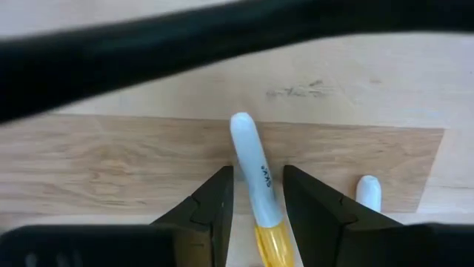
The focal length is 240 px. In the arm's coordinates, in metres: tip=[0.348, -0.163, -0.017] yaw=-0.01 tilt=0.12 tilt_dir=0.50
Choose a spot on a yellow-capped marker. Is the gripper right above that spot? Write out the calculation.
Yellow-capped marker: pixel (255, 178)
Going straight down, the gripper lands at: (260, 177)
Offset right in the image ~ -0.004 m
Offset up in the image ~ 0.006 m
Image right, in the arm's axes = (cos(yaw), sin(yaw)) = (cos(-0.01), sin(-0.01)) = (1.000, -0.010)
Image up, in the arm's axes = (-sin(yaw), cos(yaw)) = (0.010, 1.000)
Move = offset right * image right + offset up * image up = -0.004 * (1.000, -0.010) + 0.006 * (0.010, 1.000) = (-0.004, 0.006) m
Goal = tip + move = (0.348, -0.163) + (-0.004, 0.006) = (0.344, -0.157) m
Distance to move = sqrt((-0.004)**2 + 0.006**2) = 0.007 m
Lined up (within 0.02 m)? 0.007 < 0.02, so yes
